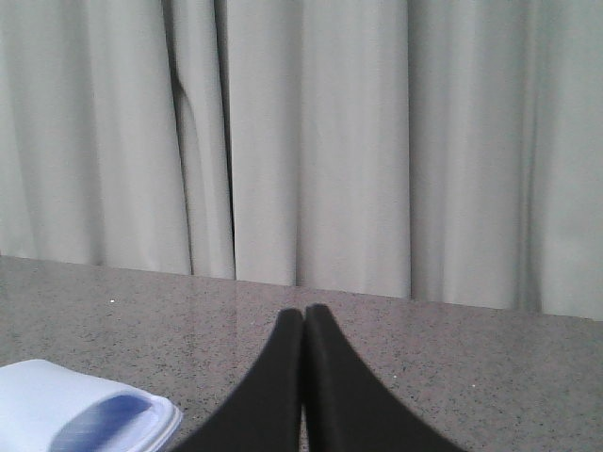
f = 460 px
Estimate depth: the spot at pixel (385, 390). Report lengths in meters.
0.077

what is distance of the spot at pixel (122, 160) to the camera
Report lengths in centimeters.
74.5

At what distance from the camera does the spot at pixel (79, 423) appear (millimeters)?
253

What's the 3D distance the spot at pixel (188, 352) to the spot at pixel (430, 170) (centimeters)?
38.4

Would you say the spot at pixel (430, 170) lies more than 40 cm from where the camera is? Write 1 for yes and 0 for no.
1

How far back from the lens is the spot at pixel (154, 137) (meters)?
0.696

